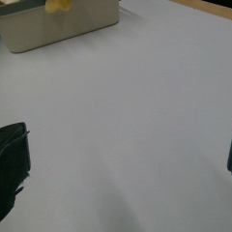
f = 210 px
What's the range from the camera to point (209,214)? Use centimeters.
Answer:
16.2cm.
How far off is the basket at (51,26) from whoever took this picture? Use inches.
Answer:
15.7in.
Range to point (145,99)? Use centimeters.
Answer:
26.7cm.
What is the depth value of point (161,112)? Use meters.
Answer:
0.247m.
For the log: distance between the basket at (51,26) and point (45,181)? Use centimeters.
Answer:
31.3cm.
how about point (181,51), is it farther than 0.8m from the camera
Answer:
Nope.
